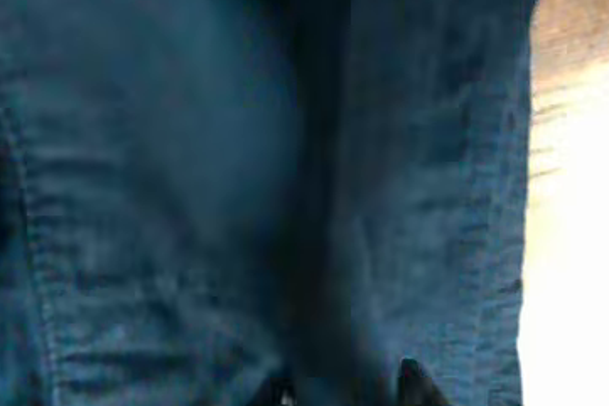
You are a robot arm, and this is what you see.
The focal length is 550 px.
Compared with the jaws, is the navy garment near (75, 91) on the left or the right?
Left, as far as I can tell.
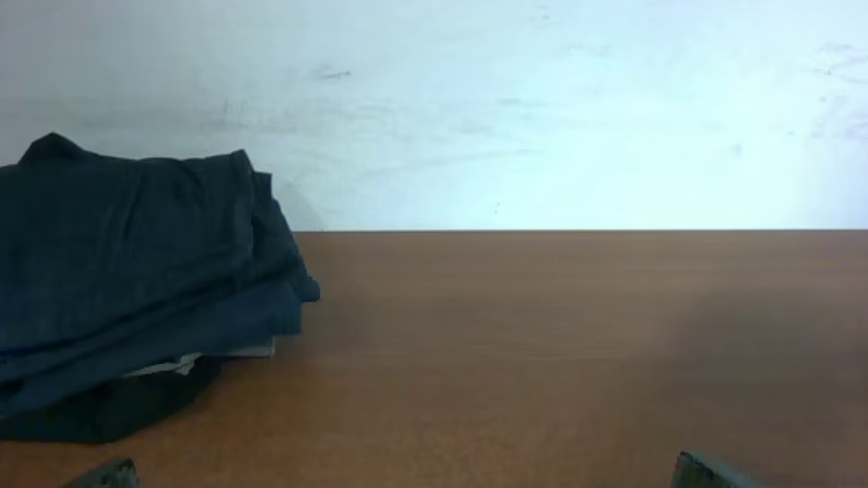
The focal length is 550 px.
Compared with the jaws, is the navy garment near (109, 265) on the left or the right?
Left, as far as I can tell.
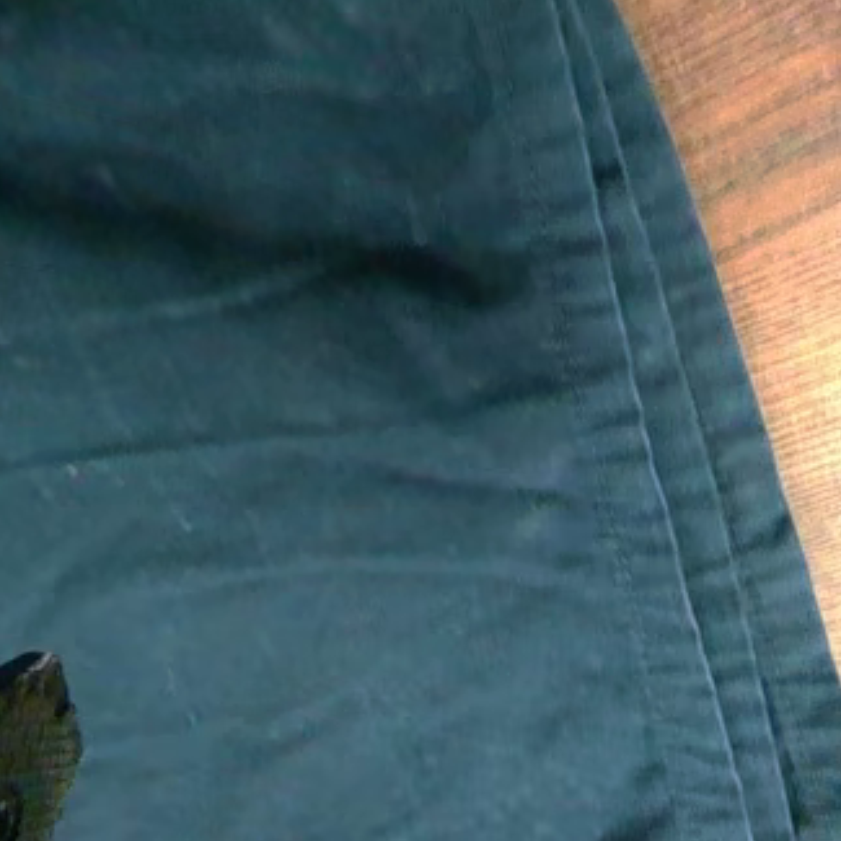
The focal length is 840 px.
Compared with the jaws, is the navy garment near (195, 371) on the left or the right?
Left, as far as I can tell.
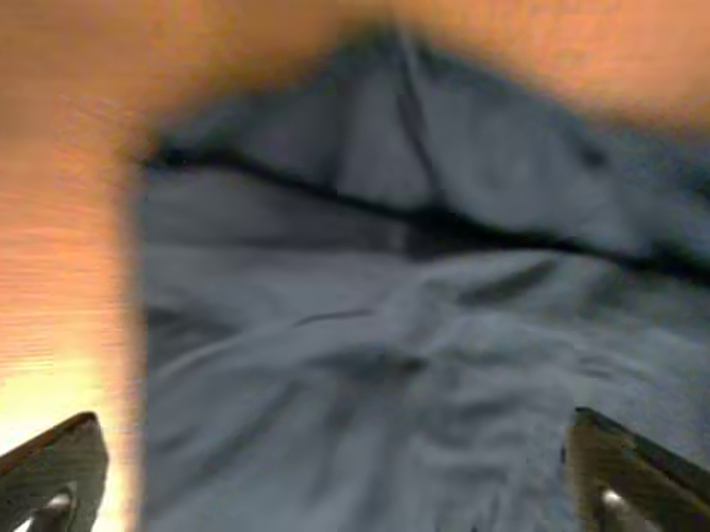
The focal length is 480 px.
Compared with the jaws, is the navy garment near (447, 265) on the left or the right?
Right, as far as I can tell.
